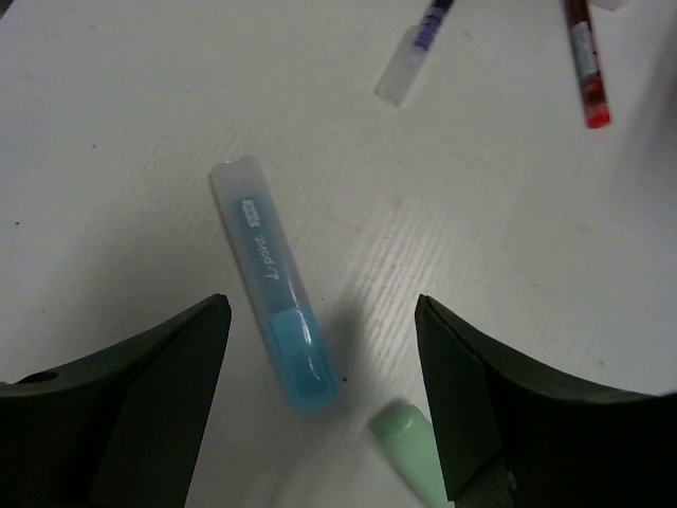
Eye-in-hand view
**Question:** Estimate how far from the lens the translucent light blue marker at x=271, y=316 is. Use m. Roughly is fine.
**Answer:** around 0.18 meters

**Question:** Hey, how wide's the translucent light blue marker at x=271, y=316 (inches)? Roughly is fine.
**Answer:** around 1 inch

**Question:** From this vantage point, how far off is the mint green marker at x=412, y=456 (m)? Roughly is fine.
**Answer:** around 0.18 meters

